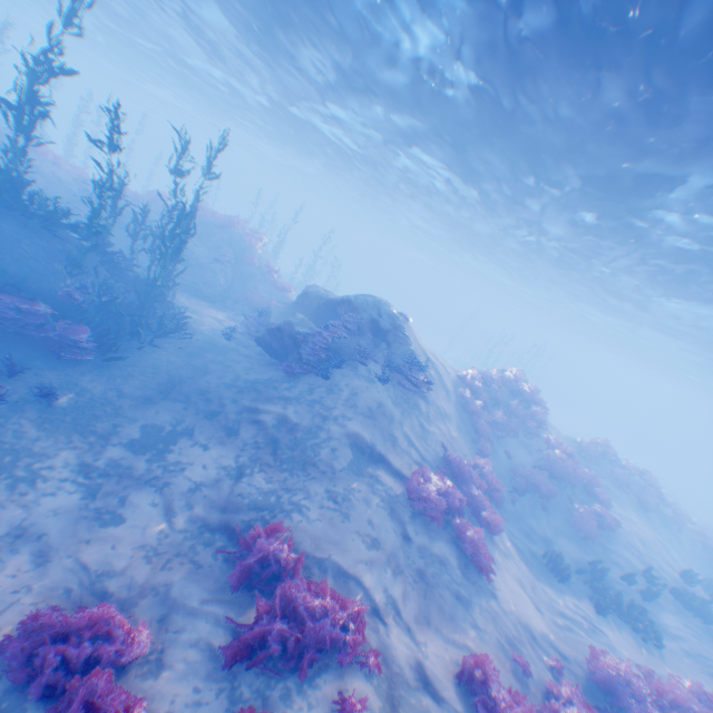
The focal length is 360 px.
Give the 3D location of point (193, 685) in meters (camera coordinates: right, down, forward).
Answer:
(-2.29, 4.61, 4.99)

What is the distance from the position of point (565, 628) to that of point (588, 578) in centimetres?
421

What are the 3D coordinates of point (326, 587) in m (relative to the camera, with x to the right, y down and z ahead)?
(-0.54, 4.23, 6.52)

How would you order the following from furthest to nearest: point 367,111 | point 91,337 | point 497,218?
point 497,218
point 367,111
point 91,337

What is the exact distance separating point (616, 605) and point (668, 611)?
10.8 feet

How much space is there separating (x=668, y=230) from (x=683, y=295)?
27.5ft

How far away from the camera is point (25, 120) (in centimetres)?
996

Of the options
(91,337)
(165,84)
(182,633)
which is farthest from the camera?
(165,84)

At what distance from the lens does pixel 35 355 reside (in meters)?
9.30

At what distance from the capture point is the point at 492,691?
6.10m

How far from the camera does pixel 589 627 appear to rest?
1126cm

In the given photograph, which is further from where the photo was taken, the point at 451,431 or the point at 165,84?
the point at 165,84

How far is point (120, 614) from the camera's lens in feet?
17.5

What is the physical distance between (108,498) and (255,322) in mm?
9954

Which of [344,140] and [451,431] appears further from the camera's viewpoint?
[344,140]

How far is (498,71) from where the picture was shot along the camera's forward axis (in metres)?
11.1

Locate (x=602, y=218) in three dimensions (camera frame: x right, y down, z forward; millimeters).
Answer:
(11456, -6416, 16625)

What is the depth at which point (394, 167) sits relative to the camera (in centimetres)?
2491

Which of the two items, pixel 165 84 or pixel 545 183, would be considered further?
pixel 165 84

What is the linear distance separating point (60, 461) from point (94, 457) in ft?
1.90

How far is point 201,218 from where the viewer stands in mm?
23062

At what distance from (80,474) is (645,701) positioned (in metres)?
13.0

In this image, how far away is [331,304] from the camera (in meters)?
16.2
